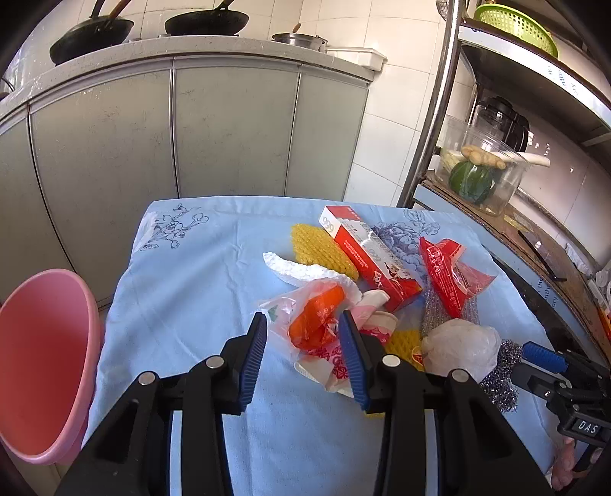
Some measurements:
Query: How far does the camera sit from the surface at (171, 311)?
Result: 17.2 cm
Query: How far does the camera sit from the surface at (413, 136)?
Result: 75.1 cm
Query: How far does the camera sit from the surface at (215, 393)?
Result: 6.5 cm
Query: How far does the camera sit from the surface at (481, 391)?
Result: 5.3 cm
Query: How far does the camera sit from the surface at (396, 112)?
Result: 75.4 cm
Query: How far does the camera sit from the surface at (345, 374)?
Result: 12.9 cm
